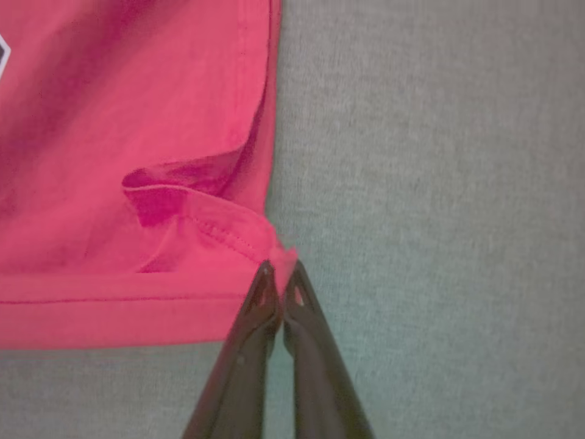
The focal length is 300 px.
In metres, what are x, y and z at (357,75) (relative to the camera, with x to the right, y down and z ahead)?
(0.033, -0.072, 0.160)

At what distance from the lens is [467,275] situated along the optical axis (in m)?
0.15

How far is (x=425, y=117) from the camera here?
0.528ft

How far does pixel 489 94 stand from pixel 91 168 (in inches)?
8.10

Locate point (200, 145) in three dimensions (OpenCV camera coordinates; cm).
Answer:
(-4.3, -3.4, 14.1)

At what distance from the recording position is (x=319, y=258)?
0.15 m

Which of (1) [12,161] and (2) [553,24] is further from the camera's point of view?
(2) [553,24]

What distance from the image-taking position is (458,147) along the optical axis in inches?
6.35

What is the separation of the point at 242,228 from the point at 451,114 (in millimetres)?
124

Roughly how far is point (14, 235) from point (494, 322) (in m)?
0.24

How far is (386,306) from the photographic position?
14.9 centimetres

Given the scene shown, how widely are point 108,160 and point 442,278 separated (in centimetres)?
17.3

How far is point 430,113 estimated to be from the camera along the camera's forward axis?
0.16 m

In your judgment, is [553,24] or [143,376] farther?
[553,24]

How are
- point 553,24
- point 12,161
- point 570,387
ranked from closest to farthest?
point 12,161 < point 570,387 < point 553,24

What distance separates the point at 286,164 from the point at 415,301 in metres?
0.09

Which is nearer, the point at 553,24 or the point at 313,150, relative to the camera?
the point at 313,150

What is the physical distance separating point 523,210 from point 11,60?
0.26 metres

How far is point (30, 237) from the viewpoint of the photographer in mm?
128

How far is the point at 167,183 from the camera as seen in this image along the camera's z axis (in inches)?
5.15

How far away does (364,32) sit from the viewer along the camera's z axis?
0.536 feet

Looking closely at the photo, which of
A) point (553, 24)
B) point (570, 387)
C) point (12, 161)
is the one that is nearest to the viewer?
point (12, 161)

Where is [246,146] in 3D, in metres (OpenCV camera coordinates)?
(-0.022, -0.034, 0.142)
